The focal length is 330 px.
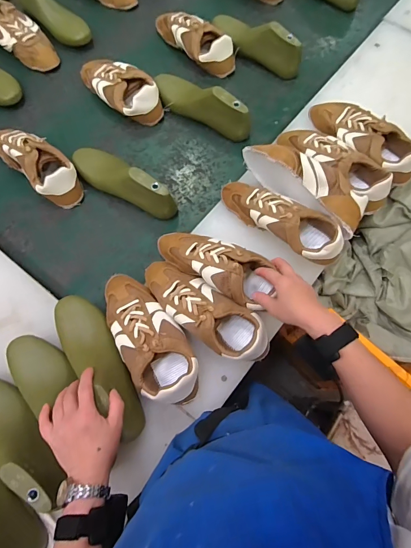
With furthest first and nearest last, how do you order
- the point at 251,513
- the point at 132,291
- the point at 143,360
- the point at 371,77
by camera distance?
the point at 371,77
the point at 132,291
the point at 143,360
the point at 251,513

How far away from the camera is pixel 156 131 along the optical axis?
78.8 cm

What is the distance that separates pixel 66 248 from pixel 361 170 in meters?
0.61

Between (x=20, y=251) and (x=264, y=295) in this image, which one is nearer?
(x=264, y=295)

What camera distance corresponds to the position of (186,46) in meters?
0.81

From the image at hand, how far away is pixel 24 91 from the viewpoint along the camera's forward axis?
0.84 m

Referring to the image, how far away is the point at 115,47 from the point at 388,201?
784mm

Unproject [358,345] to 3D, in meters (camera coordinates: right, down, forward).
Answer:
(0.197, 0.092, 0.424)

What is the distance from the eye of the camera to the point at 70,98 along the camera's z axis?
820mm

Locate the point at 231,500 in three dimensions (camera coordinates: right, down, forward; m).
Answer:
(0.019, 0.162, 0.234)

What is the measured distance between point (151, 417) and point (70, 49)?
91.8 cm

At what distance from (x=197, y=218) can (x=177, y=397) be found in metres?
0.37

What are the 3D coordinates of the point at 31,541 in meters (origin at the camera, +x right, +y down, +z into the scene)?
(-0.250, 0.386, 0.472)

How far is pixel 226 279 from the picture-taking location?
54.2 cm

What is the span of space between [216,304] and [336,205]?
27.1cm

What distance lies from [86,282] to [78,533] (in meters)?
0.43

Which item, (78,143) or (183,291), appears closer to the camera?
(183,291)

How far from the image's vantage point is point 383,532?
0.20m

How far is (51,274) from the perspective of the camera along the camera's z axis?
66.8cm

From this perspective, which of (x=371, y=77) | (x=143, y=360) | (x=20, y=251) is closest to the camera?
(x=143, y=360)

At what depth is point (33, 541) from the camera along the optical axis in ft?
1.55

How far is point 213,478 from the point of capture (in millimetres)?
270

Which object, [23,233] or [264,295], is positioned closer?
[264,295]
